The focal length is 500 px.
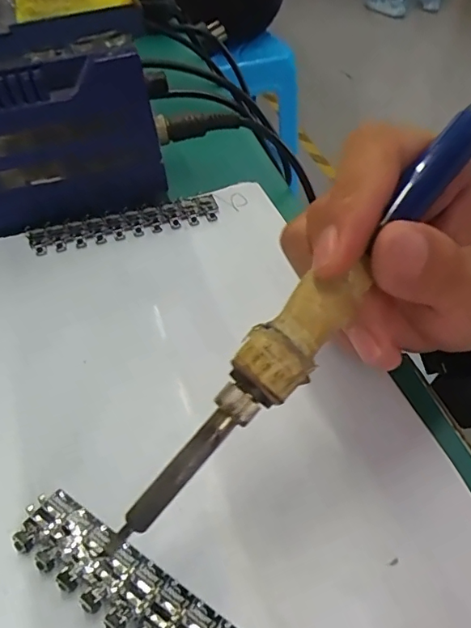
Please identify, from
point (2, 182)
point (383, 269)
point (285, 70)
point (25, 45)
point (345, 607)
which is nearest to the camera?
point (383, 269)

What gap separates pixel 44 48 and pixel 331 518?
244mm

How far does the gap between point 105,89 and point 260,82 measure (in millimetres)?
939

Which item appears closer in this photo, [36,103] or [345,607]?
[345,607]

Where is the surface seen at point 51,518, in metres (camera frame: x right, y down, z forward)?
(-0.068, 0.076, 0.185)

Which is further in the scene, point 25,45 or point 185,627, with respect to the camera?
point 25,45

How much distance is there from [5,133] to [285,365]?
0.195 m

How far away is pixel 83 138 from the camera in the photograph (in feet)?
0.860

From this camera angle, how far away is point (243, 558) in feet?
0.586

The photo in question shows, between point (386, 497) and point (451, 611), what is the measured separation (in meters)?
0.041

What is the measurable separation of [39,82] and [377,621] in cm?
26.8

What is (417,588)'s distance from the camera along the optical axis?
0.172 m

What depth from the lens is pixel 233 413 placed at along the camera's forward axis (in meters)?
0.149

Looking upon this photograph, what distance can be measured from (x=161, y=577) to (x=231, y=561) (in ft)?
0.081

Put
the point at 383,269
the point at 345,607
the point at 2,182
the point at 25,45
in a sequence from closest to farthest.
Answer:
the point at 383,269 → the point at 345,607 → the point at 25,45 → the point at 2,182

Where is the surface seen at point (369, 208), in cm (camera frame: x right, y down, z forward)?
(4.0, -3.1, 14.9)

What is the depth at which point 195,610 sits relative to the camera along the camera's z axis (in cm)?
16.7

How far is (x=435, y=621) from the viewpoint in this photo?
0.166m

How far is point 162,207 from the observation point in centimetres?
29.7

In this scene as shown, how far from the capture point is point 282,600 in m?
0.171

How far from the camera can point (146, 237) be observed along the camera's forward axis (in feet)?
0.951

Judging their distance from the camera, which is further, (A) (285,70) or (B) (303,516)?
(A) (285,70)

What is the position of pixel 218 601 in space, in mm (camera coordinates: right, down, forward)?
(-6, 97, 170)
